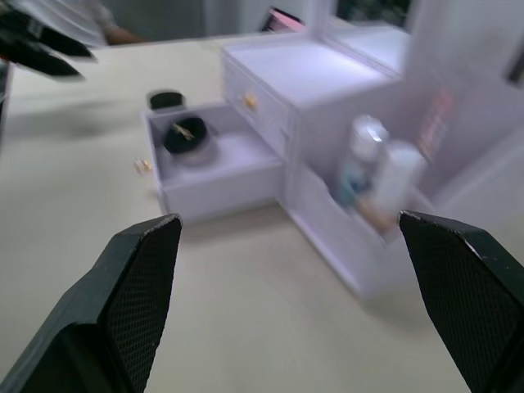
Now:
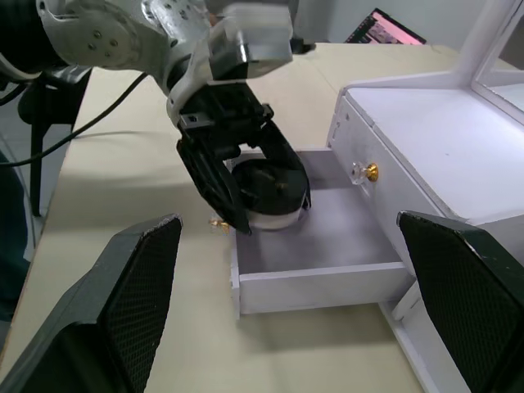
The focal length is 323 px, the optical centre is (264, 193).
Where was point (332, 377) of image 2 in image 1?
[248, 251]
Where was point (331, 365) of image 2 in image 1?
[246, 244]
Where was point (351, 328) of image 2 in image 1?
[259, 221]
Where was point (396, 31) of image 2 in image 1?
[292, 21]
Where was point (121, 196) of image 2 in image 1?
[60, 168]
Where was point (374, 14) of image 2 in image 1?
[270, 10]
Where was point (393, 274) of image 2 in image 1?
[277, 170]
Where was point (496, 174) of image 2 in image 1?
[325, 84]
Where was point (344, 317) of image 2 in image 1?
[253, 215]
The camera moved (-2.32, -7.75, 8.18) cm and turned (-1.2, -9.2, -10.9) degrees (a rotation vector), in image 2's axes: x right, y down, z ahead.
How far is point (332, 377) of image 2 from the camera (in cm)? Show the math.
Match in image 1: (248, 251)
Lens distortion: small
Corrected for the turn = (248, 251) rotated by (1.2, 9.2, 10.9) degrees = (290, 245)
Parallax in y = 245 − 377 = -132 px
Pixels from centre = 245 − 193 = 52 px
Depth = (focal length × move down − pixels from centre × move ahead) ÷ parallax = (323 × (-7.75) − 52 × 8.18) ÷ (-132) = (-2503.25 − 425.36) ÷ (-132) = -2928.61 ÷ (-132) = 22.2 cm
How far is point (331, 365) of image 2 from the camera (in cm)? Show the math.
Match in image 1: (246, 244)
Lens distortion: small
Corrected for the turn = (246, 244) rotated by (1.2, 9.2, 10.9) degrees = (289, 238)
Parallax in y = 238 − 365 = -127 px
Pixels from centre = 238 − 193 = 45 px
Depth = (focal length × move down − pixels from centre × move ahead) ÷ parallax = (323 × (-7.75) − 45 × 8.18) ÷ (-127) = (-2503.25 − 368.1) ÷ (-127) = -2871.35 ÷ (-127) = 22.6 cm
